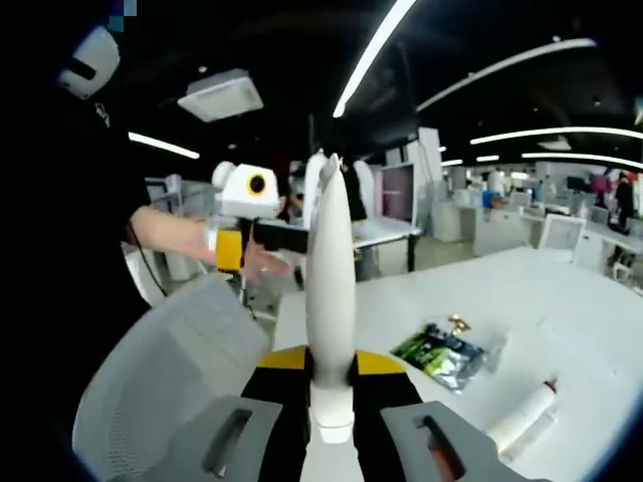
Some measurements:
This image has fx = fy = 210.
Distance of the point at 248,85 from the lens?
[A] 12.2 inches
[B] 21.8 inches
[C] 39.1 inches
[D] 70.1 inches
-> [D] 70.1 inches
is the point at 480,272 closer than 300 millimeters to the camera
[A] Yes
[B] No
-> [B] No
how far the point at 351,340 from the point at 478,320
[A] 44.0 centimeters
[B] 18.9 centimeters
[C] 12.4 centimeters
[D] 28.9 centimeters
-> [A] 44.0 centimeters
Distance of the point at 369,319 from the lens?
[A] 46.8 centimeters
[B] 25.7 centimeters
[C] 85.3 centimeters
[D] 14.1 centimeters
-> [A] 46.8 centimeters
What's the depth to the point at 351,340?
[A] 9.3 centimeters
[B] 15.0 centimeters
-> [A] 9.3 centimeters
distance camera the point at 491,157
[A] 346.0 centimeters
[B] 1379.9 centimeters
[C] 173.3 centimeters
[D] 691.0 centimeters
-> [A] 346.0 centimeters
